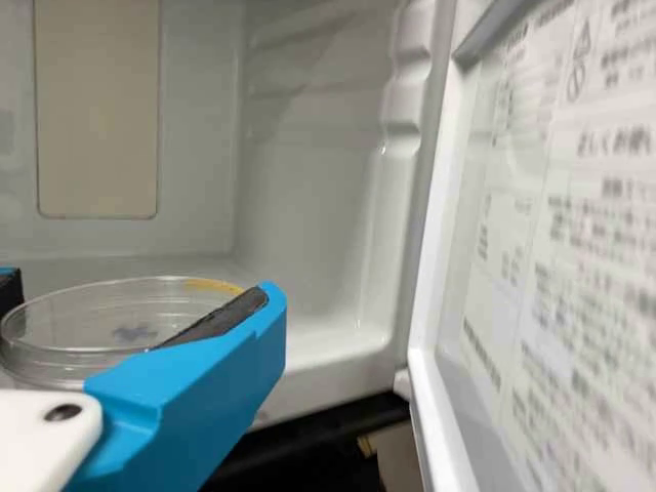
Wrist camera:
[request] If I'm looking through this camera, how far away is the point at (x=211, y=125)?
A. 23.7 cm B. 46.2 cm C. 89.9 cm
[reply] B
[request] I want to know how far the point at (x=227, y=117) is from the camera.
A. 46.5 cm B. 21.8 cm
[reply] A
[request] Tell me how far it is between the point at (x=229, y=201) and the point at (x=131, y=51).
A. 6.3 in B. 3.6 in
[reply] A
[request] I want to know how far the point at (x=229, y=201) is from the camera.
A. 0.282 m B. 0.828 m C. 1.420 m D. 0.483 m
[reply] D
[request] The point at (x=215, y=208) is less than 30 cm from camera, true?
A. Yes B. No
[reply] B
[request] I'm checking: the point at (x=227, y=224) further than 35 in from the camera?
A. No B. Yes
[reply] A
